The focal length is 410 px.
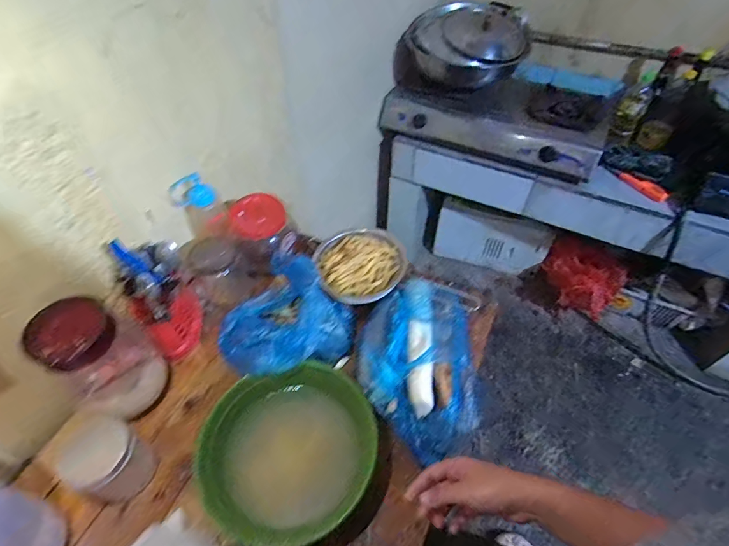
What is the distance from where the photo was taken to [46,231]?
0.56m

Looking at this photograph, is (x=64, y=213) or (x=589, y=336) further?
(x=589, y=336)

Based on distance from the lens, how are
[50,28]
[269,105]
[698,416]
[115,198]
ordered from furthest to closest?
[698,416] > [269,105] > [115,198] > [50,28]

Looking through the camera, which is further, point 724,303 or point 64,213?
point 724,303

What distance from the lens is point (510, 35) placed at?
1.48 metres

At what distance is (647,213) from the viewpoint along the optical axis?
4.243 feet

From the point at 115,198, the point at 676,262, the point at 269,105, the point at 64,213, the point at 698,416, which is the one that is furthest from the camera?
the point at 698,416

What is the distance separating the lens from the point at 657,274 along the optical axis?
4.757 ft

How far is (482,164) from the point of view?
1.41 m

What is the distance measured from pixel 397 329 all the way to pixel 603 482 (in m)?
1.21

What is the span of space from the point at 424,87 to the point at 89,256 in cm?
115.6

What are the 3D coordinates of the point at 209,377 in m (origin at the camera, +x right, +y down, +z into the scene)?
(-0.265, 0.179, 0.697)

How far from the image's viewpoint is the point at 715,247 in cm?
124.2

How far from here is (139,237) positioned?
68.9 cm

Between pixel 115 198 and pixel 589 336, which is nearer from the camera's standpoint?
pixel 115 198

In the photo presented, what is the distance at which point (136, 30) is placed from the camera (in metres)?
0.60

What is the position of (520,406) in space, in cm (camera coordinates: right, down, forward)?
(56.2, 48.0, 147.0)

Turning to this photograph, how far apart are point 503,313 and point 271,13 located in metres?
1.32

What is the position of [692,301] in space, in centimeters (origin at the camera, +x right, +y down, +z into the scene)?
(120.9, 10.7, 150.4)

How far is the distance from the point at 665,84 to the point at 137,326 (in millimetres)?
1662

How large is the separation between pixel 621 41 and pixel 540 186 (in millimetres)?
570

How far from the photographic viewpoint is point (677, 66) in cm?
137.3

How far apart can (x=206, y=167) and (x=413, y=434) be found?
0.62 meters
